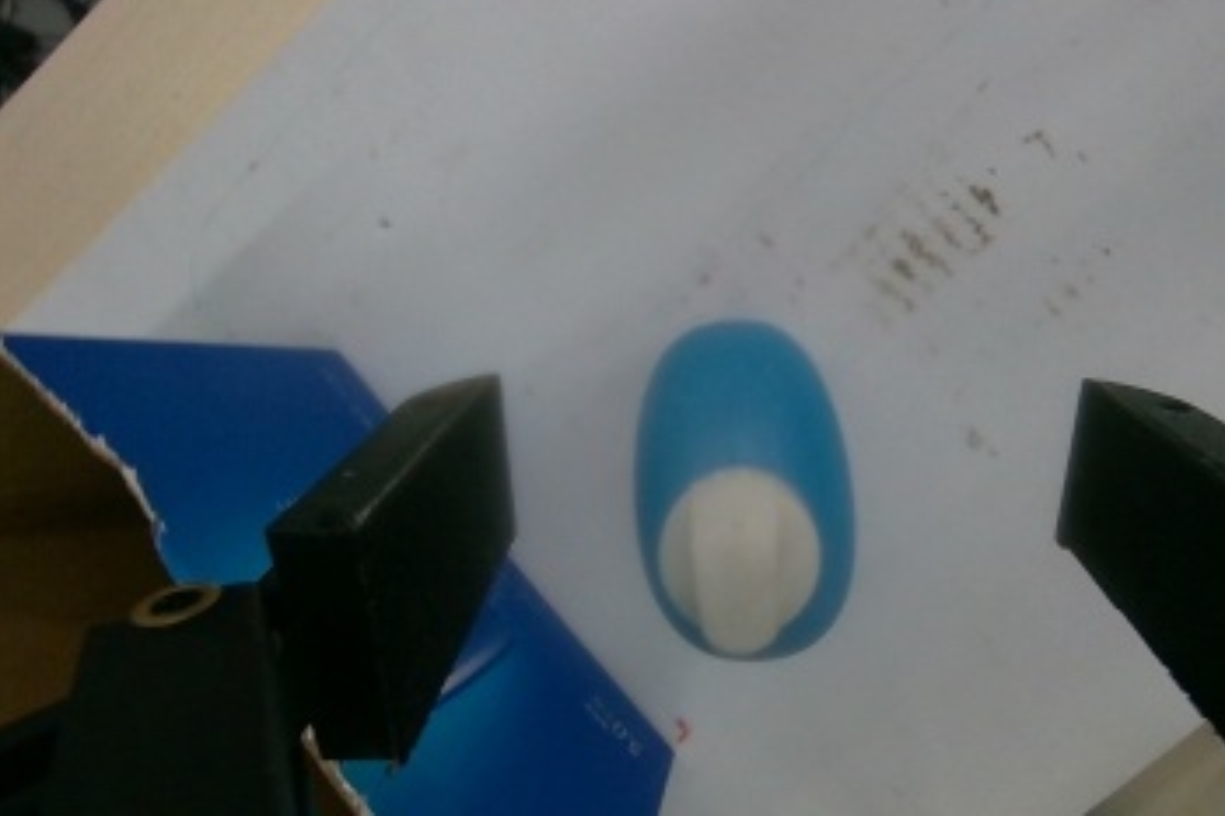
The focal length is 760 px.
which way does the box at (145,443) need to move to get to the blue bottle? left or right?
Right.
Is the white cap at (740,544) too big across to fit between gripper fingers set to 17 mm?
Yes.
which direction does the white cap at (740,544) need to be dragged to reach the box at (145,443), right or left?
Left.
